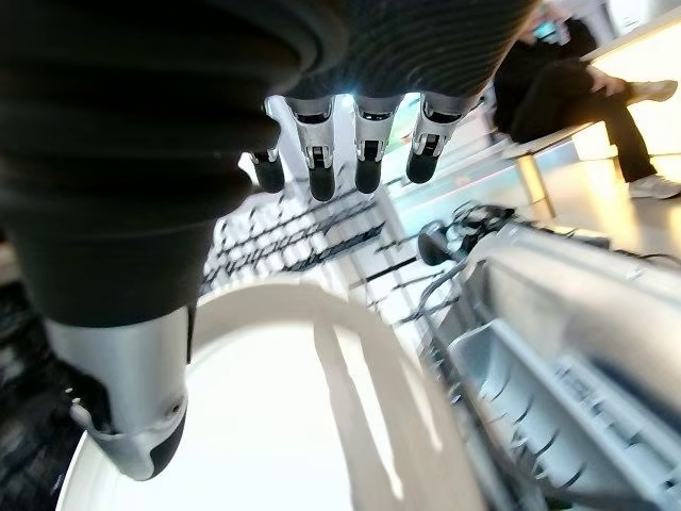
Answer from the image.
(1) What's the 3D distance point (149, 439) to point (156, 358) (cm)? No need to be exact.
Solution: 2cm.
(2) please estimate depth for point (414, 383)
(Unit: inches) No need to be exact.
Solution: 6in.
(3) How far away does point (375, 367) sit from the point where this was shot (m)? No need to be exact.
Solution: 0.15m.
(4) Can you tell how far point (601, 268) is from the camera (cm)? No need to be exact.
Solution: 24cm.
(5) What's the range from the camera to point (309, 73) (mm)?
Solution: 71mm.
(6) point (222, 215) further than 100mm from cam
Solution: No.
